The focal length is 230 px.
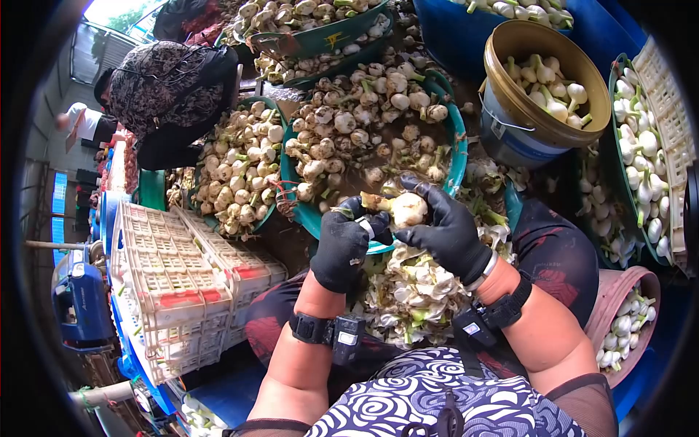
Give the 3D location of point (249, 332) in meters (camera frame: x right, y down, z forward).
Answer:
(-0.188, 0.193, 0.306)

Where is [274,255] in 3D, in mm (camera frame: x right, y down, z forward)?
(-380, 164, 918)

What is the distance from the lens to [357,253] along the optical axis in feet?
0.847

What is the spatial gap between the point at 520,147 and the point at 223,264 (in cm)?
89.1

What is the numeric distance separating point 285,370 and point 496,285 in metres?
0.279

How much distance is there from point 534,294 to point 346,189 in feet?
1.824

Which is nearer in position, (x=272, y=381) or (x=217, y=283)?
(x=272, y=381)

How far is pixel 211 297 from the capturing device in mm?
468

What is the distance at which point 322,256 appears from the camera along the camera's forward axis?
27.0 cm

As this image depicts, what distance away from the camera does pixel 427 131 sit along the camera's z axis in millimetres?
588

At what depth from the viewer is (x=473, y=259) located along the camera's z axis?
0.723 ft

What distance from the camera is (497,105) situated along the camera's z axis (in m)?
0.402

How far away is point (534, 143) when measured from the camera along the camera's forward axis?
381 mm

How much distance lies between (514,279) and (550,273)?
7.9 cm

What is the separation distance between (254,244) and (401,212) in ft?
2.450

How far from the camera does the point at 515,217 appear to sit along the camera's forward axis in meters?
0.534

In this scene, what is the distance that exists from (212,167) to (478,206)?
0.928m

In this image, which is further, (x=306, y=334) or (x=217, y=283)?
(x=217, y=283)

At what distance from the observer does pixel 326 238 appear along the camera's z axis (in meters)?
0.271

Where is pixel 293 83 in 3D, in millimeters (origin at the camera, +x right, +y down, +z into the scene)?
(-248, -487, 684)
